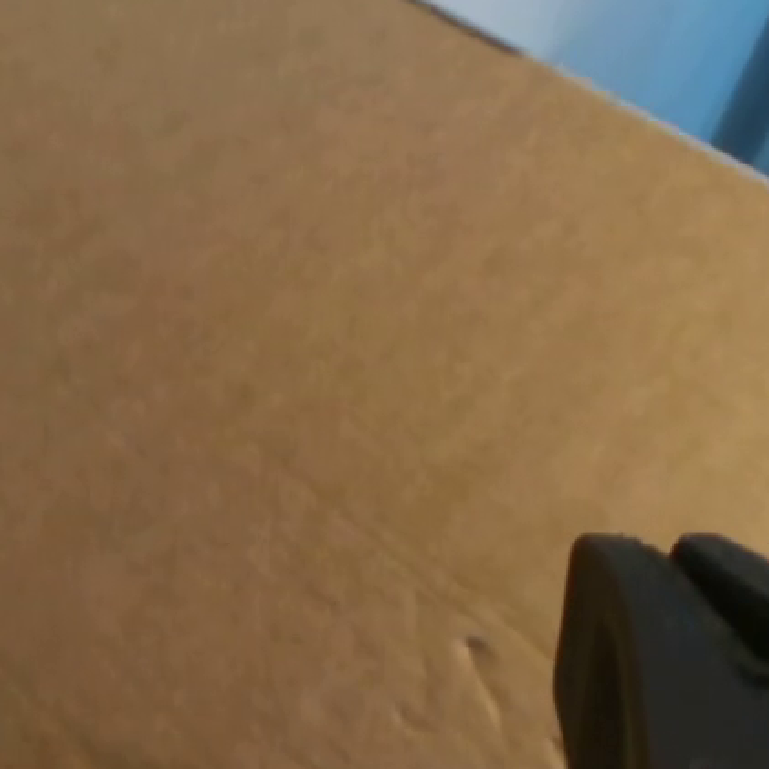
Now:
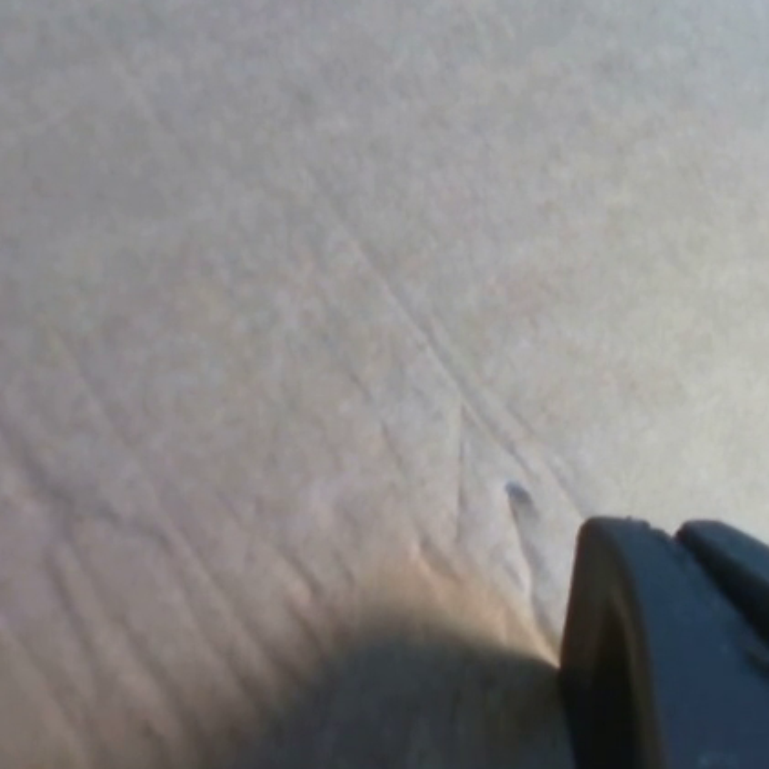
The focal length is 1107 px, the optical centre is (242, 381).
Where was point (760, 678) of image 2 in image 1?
on the gripper
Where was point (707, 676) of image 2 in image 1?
on the gripper
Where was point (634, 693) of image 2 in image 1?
on the gripper
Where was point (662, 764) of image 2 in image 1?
on the gripper
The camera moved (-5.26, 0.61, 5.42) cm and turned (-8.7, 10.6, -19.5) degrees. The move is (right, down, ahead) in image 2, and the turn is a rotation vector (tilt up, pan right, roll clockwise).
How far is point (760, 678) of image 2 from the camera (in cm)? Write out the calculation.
In image 1: it moves with the camera, so can't triangulate
Estimated depth ≈ 8.5 cm
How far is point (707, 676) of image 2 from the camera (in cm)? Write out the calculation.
In image 1: it moves with the camera, so can't triangulate
Estimated depth ≈ 8.5 cm
